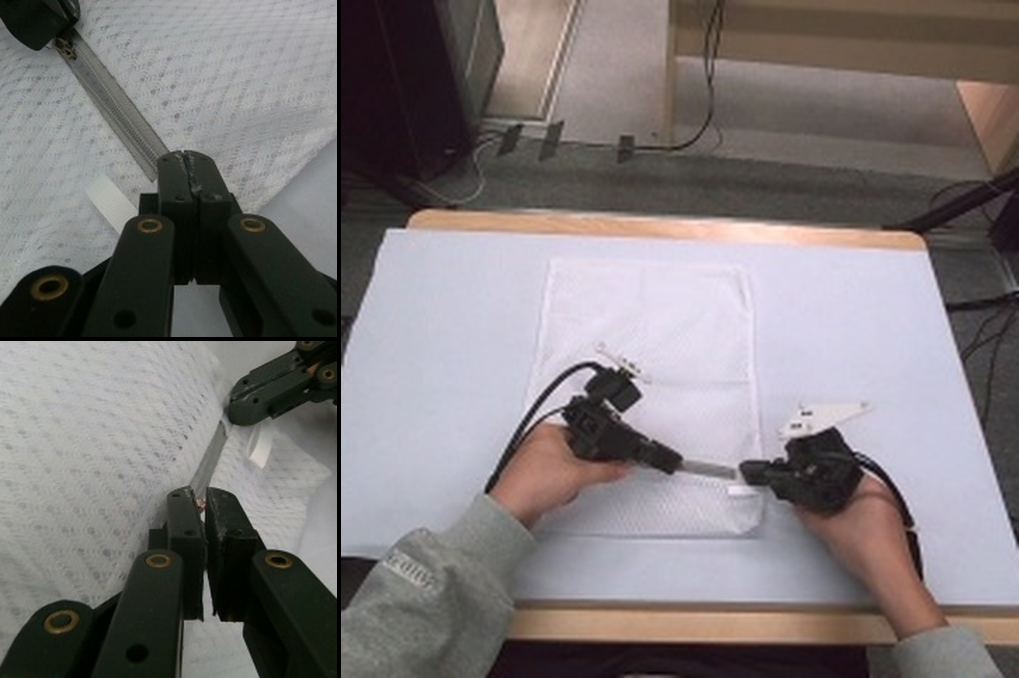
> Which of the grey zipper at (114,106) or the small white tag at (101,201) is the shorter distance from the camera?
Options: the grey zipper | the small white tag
the small white tag
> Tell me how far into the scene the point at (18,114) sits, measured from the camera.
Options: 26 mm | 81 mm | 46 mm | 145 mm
145 mm
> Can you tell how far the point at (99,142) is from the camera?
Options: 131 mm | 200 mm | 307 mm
131 mm
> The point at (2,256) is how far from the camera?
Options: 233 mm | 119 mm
119 mm
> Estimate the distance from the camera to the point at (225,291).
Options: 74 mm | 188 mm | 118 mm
74 mm
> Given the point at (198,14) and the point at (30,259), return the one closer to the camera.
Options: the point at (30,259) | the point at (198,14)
the point at (30,259)
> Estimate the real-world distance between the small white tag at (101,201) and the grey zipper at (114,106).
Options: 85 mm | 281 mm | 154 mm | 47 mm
47 mm
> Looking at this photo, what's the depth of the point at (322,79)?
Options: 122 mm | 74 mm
122 mm
